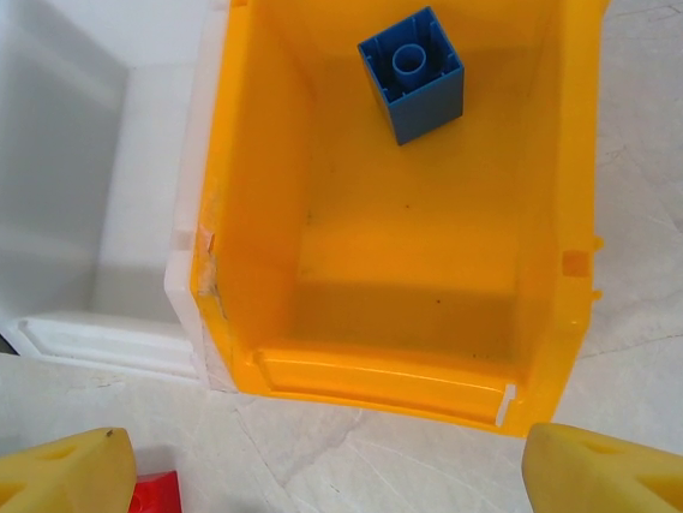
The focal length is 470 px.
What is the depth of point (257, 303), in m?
0.184
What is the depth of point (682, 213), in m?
0.188
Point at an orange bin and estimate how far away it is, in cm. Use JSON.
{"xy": [397, 380], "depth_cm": 17.2}
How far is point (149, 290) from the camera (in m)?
0.253
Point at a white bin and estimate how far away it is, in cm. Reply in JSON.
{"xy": [61, 332], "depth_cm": 21.4}
